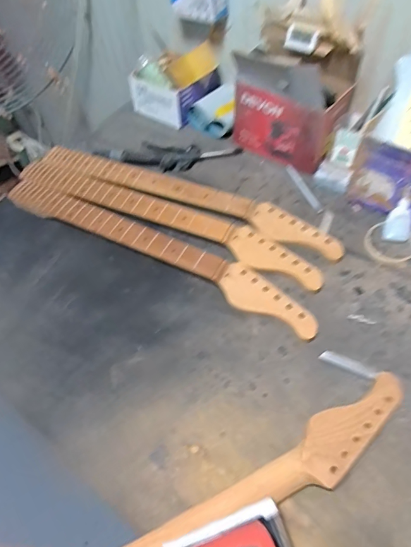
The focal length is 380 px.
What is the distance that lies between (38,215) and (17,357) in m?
0.30

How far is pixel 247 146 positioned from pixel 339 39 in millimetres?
268

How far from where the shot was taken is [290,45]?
717 millimetres

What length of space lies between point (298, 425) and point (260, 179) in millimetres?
483

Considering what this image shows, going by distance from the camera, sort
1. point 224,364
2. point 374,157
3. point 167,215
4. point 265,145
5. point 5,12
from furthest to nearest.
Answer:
point 5,12, point 265,145, point 167,215, point 374,157, point 224,364

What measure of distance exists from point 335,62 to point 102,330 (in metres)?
0.64

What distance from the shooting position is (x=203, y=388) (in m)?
0.57

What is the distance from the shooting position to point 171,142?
2.909ft

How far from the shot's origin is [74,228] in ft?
2.41

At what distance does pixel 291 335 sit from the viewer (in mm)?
596

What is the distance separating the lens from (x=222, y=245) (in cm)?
68.7

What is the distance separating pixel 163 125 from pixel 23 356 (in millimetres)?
596

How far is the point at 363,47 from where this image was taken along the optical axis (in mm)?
681

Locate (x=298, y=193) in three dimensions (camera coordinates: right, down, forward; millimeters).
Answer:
(182, -157, 755)

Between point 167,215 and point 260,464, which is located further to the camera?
point 167,215

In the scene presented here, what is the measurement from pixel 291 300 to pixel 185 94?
0.53m

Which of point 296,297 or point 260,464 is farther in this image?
point 296,297

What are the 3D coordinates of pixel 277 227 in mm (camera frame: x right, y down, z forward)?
(131, -84, 700)

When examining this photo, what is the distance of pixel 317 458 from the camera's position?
0.48 metres

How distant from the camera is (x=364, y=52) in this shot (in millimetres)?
685

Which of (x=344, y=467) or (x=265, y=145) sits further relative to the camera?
(x=265, y=145)

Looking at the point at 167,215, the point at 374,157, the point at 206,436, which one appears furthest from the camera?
the point at 167,215

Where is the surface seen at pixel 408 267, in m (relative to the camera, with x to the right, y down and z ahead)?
(0.343, -0.010, 0.649)
